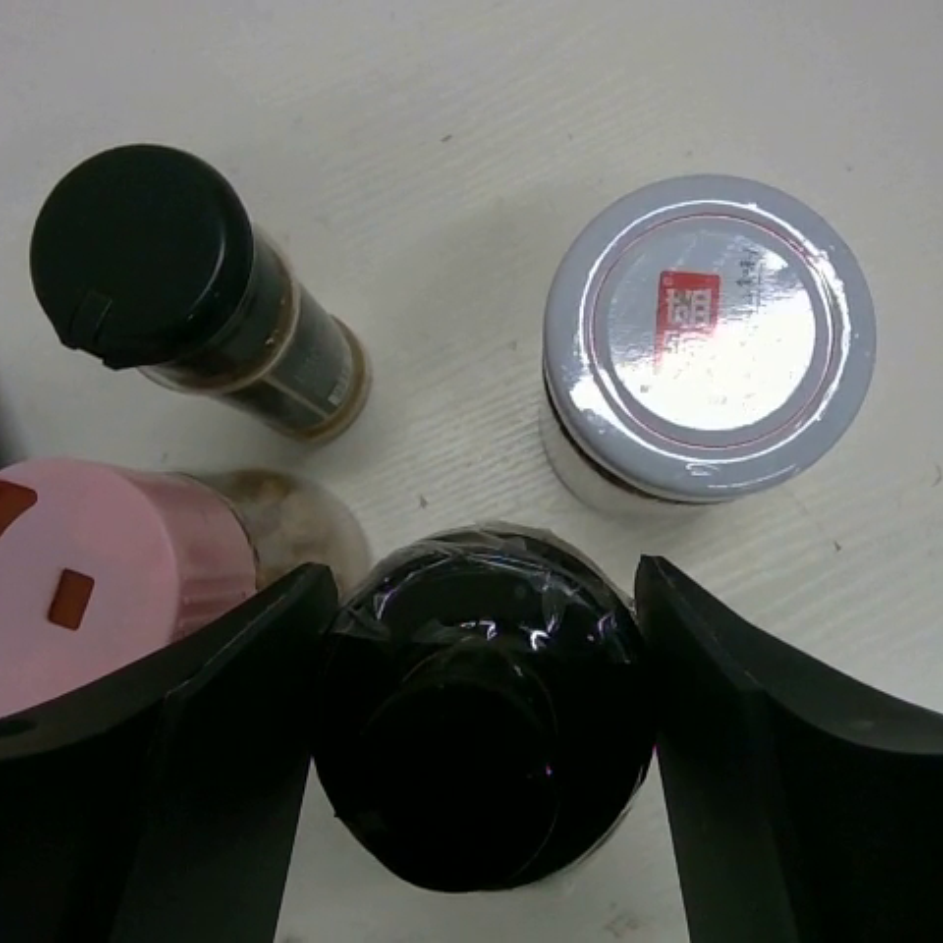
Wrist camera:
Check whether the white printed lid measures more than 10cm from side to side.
nope
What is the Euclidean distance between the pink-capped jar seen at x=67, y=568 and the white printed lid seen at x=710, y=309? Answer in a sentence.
I'd say 12.2cm.
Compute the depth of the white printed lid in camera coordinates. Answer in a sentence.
Its depth is about 14.2cm.
